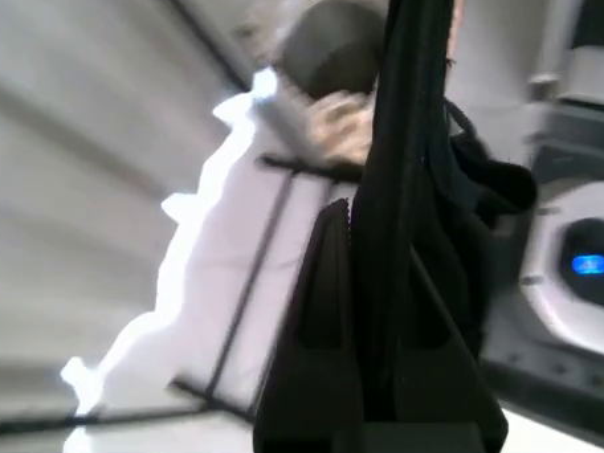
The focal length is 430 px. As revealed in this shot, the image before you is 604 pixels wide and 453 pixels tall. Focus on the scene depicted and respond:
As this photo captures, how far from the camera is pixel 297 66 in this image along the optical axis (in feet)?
3.992

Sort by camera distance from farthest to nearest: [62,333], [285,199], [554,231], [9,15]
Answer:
[285,199] > [62,333] > [9,15] > [554,231]

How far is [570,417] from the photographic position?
31.0cm

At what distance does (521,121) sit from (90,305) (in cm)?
123.5

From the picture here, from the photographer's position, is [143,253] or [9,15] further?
[143,253]

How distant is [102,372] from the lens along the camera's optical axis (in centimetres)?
121.5

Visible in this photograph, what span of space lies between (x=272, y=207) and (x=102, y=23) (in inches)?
26.08

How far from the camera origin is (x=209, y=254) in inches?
54.01

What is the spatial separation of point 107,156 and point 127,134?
7.2cm

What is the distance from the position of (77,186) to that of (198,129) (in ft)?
1.219

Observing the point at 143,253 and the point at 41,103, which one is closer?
the point at 41,103

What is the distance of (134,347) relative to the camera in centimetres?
126.5

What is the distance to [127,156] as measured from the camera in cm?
109.0

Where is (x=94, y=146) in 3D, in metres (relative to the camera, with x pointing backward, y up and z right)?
(-1.010, 0.186, -0.478)

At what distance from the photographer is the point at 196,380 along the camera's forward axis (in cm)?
124.5

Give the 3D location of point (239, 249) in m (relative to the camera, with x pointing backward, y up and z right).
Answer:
(-1.348, -0.072, -0.193)

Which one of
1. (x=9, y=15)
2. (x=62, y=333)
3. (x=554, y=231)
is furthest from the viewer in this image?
(x=62, y=333)

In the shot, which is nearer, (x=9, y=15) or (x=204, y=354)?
(x=9, y=15)

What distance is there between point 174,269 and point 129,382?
1.183 ft

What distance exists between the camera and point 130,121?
3.459 feet

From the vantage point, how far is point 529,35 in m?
1.265

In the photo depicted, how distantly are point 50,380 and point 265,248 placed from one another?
649mm

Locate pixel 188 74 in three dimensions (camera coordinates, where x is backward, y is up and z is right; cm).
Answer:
(-113.9, 39.8, -29.5)
